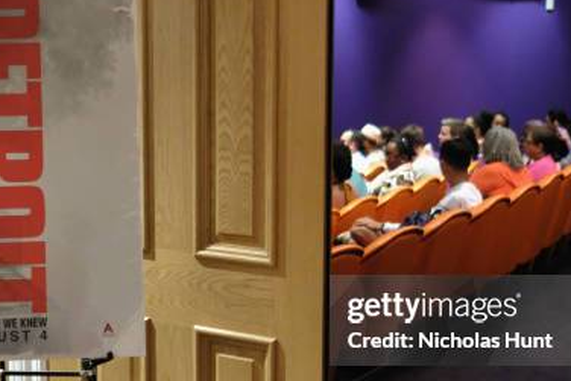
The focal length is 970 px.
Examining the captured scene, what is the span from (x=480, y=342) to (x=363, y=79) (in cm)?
913

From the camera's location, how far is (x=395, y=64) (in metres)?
14.7

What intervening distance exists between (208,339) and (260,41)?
844 mm

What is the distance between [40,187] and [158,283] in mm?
628

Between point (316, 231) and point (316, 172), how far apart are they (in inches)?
6.1

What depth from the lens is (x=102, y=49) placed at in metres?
2.30

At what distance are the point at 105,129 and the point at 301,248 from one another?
0.61 meters

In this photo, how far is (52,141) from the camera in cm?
228

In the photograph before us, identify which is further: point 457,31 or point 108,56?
point 457,31

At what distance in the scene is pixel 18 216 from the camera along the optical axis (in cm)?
227

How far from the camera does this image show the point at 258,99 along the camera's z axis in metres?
2.59

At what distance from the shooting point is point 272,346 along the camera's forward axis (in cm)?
261

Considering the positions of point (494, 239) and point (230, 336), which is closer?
point (230, 336)

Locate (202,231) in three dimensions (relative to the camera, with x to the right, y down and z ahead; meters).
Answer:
(-0.23, 0.12, 2.72)

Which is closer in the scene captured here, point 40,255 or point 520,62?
point 40,255

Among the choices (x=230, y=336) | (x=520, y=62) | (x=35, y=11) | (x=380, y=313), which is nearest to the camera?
(x=35, y=11)

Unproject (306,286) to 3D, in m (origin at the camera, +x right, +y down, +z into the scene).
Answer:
(0.05, 0.25, 2.55)

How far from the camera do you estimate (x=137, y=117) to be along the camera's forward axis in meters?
2.32

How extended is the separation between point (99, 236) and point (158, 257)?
509 mm

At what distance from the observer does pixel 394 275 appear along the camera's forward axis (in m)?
4.68

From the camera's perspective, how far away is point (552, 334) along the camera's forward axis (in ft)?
19.4

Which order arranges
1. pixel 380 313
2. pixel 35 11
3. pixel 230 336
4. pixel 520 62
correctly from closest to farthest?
pixel 35 11 → pixel 230 336 → pixel 380 313 → pixel 520 62

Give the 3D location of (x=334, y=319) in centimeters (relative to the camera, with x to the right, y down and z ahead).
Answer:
(24, 63, 471)
